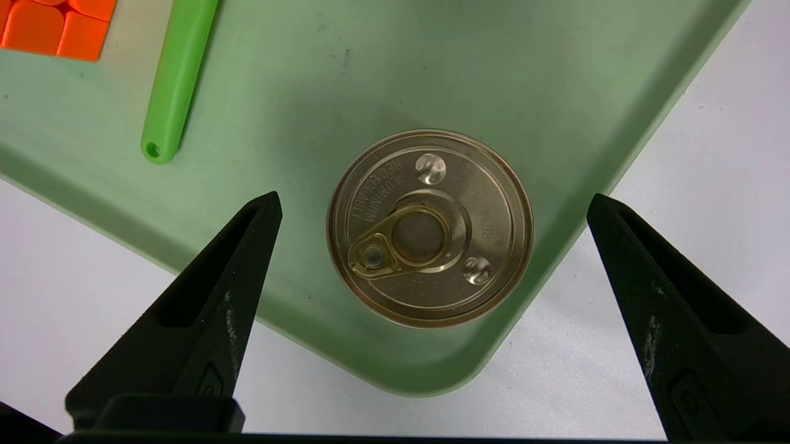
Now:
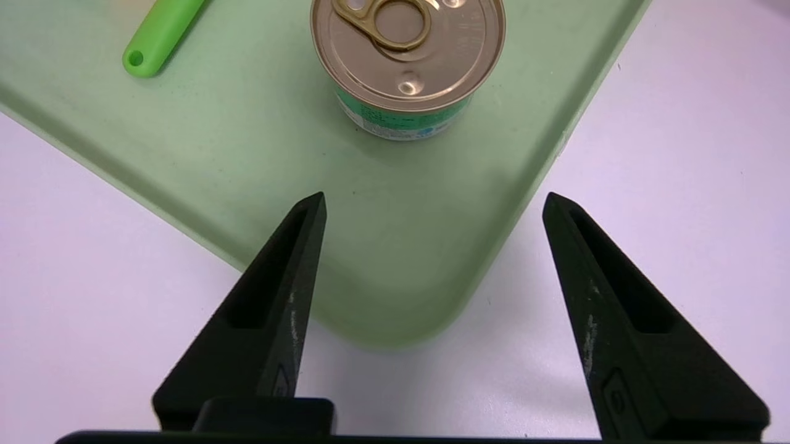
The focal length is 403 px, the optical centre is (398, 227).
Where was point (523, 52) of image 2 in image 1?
[562, 76]
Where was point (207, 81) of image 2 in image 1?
[223, 150]
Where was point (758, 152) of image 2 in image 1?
out of view
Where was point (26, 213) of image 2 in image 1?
[114, 280]
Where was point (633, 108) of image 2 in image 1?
[696, 133]
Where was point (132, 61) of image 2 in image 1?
[150, 152]
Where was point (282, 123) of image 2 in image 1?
[302, 188]
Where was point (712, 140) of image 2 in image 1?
out of view
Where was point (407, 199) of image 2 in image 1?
hidden
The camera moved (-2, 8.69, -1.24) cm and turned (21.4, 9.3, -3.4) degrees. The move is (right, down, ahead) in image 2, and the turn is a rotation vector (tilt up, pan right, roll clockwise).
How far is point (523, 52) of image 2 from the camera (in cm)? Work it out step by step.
Same point in image 1: (562, 76)
Lens distortion: small
Corrected for the turn = (562, 76) rotated by (-21.4, -9.3, 3.4) degrees = (486, 243)
Shift in y = 243 - 52 = 191 px
Pixels from centre = 243 - 227 = 16 px
Depth = (focal length * move down - pixels from centre * move ahead) / shift = (403 * 8.69 - 16 * (-1.24)) / 191 = (3502.07 - (-19.84)) / 191 = 3521.91 / 191 = 18.4 cm
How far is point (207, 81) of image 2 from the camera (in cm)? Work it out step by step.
Same point in image 1: (223, 150)
Lens distortion: small
Corrected for the turn = (223, 150) rotated by (-21.4, -9.3, 3.4) degrees = (140, 289)
Shift in y = 289 - 81 = 208 px
Pixels from centre = 289 - 227 = 62 px
Depth = (focal length * move down - pixels from centre * move ahead) / shift = (403 * 8.69 - 62 * (-1.24)) / 208 = (3502.07 - (-76.88)) / 208 = 3578.95 / 208 = 17.2 cm
